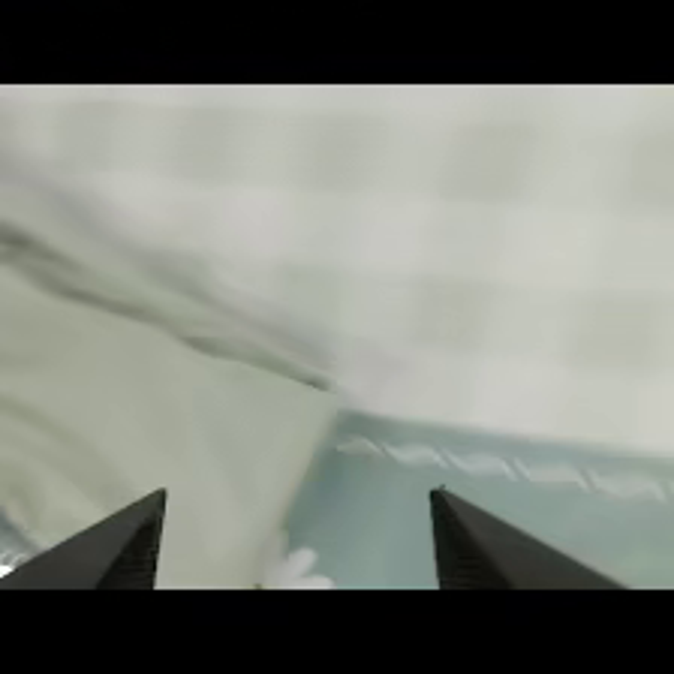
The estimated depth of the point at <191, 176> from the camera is 38.9 centimeters.
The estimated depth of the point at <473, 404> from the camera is 35.7 centimeters.
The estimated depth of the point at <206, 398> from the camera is 39.5 centimeters.
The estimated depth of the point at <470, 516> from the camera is 17.3 centimeters.
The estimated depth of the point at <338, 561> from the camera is 39.9 centimeters.
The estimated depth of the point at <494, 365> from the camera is 35.1 centimeters.
